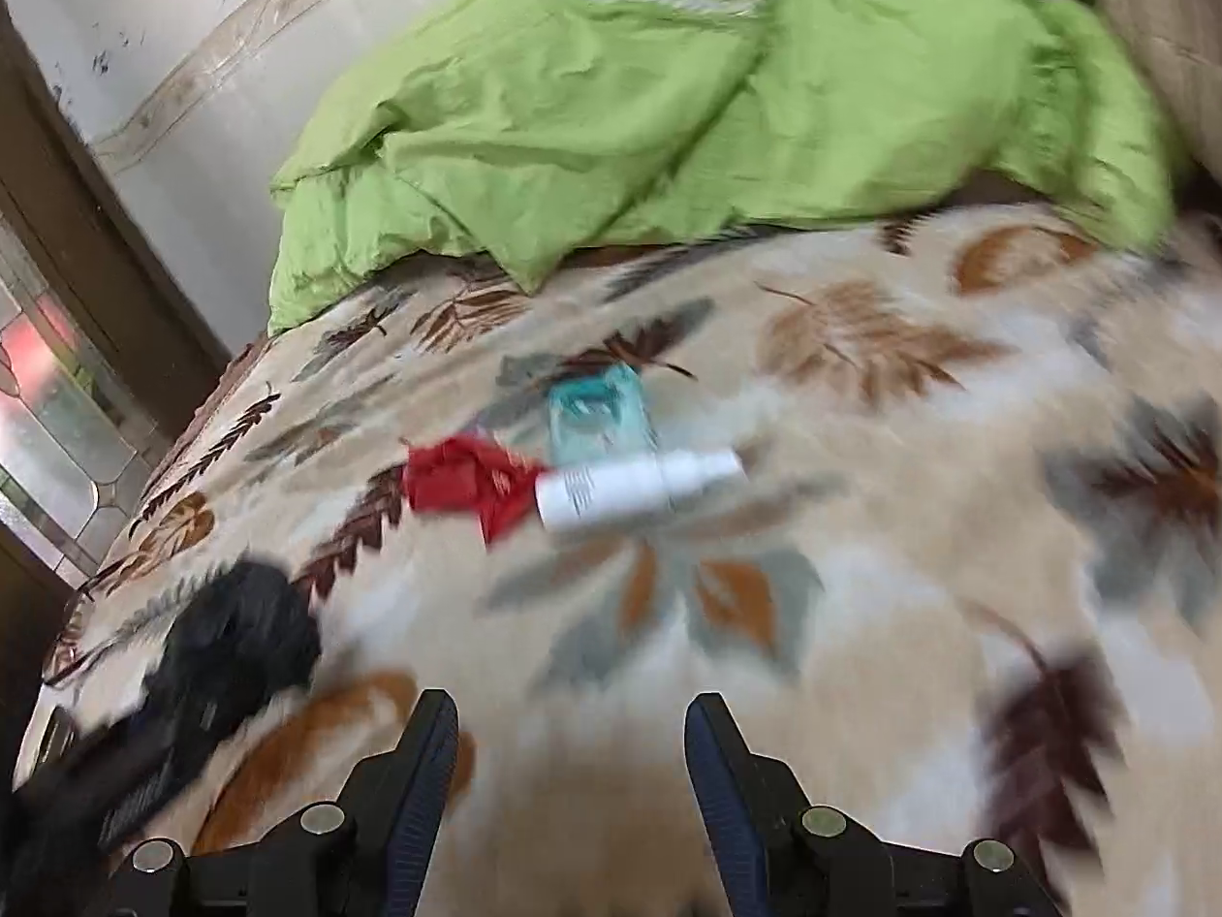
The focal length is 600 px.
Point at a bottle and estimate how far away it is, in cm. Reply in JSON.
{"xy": [592, 493], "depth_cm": 27.5}
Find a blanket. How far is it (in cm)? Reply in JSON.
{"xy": [668, 78], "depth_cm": 40.1}
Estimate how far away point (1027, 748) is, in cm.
14.6
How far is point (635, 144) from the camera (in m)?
0.420
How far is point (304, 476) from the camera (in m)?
0.428
